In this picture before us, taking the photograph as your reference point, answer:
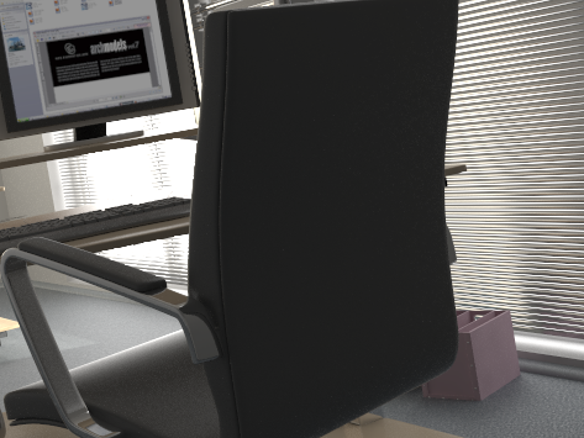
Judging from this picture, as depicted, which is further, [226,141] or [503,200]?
[503,200]

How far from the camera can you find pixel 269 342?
1.42 meters

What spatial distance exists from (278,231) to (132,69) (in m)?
1.26

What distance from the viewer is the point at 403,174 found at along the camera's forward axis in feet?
5.28

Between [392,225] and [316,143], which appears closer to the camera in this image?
[316,143]

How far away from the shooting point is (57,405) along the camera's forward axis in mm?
1580

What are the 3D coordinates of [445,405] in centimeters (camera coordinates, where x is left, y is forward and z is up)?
(-42, 314, -51)

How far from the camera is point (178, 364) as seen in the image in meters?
1.75

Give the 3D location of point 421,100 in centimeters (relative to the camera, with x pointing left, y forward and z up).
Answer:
(-19, 160, 17)

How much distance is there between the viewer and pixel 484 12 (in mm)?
3303

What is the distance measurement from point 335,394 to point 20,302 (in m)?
0.48

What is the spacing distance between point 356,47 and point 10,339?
3989mm

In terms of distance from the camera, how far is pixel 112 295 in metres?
5.76

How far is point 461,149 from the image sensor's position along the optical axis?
11.5 ft

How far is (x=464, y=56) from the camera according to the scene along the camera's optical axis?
134 inches

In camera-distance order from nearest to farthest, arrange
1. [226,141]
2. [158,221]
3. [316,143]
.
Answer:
[226,141], [316,143], [158,221]

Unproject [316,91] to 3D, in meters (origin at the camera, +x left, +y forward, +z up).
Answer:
(-0.03, 1.41, 0.16)

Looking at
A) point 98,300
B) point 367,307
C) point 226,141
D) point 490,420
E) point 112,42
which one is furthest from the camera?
point 98,300

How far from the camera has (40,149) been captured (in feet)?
20.6

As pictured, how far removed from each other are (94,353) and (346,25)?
131 inches

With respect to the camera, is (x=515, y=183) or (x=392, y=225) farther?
(x=515, y=183)

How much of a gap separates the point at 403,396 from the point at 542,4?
1199mm

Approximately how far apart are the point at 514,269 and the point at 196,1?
4.26ft
